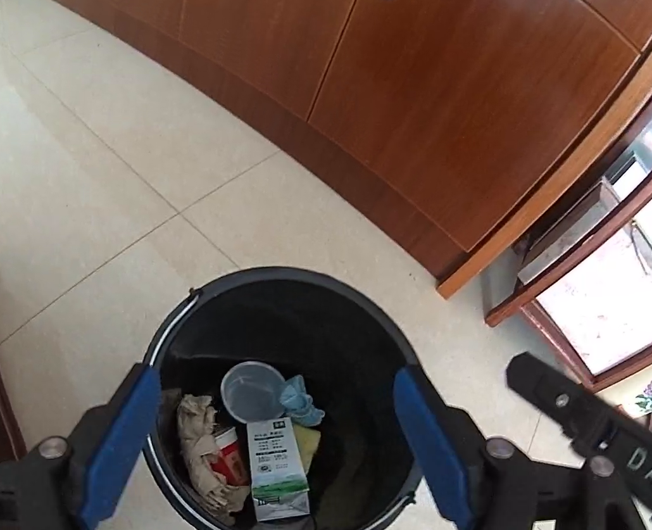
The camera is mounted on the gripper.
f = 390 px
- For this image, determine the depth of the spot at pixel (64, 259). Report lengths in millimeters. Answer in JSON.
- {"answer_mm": 503}
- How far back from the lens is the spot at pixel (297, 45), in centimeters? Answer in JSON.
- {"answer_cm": 60.5}
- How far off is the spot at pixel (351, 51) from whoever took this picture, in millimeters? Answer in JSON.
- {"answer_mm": 560}
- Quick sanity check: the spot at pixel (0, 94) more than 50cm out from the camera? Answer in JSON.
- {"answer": true}
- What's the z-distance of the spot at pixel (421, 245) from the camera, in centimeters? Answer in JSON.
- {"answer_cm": 72.6}
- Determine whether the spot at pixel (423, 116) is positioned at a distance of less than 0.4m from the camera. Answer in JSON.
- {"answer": false}
